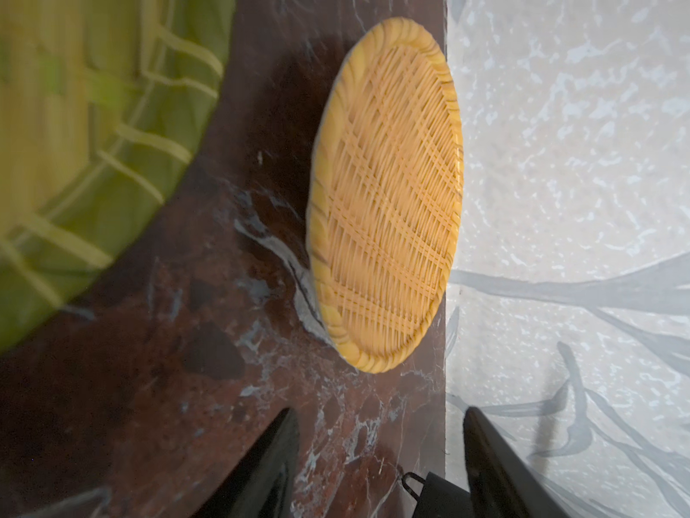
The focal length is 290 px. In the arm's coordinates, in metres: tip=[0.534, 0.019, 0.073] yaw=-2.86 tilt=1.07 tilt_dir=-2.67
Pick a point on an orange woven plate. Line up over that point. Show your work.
Orange woven plate: at (387, 175)
Going straight down, the gripper lands at: (264, 367)
Gap right in the picture ≈ 0.086 m
Gap up in the picture ≈ 0.069 m
Picture right, in the arm's axes = (cos(yaw), sin(yaw)) = (cos(-2.86), sin(-2.86)) = (-0.961, -0.278)
Picture up, in the arm's axes = (-sin(yaw), cos(yaw)) = (0.278, -0.961)
Move = gap right · picture right + gap up · picture up = 0.086 · (-0.961, -0.278) + 0.069 · (0.278, -0.961) = (-0.063, -0.090) m
Goal = tip + move = (0.534, 0.019) + (-0.063, -0.090) = (0.471, -0.071) m
Length of the move = √((-0.063)² + (-0.090)²) = 0.110 m
Lined up before moving (within 0.02 m)? 0.110 ≥ 0.02, so no
